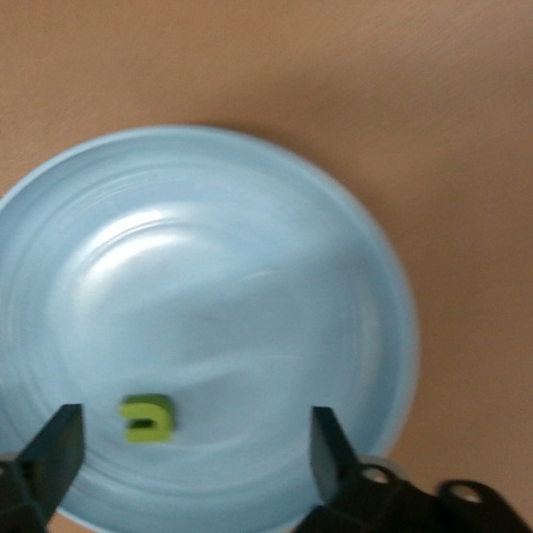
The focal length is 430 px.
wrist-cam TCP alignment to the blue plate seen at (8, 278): 3.4 inches left, then 2.2 inches up.
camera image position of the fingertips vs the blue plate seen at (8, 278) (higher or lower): Lower.
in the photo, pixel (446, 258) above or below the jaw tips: Above.
